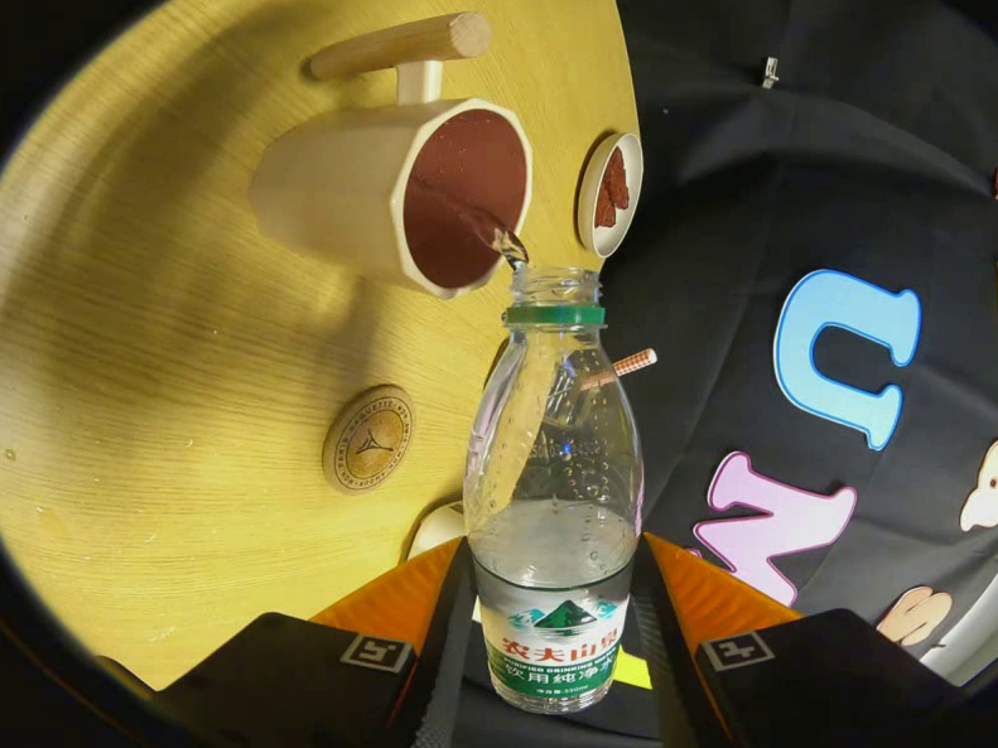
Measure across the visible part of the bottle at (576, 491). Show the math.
Physical size ≈ 5.4 cm
Opposite edges: (465, 486), (643, 494)
Apparent size = √((643 − 465)² + (494 − 486)²) = 178 px
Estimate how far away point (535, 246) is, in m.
0.451
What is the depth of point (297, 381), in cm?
19.8
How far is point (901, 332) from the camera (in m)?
0.597
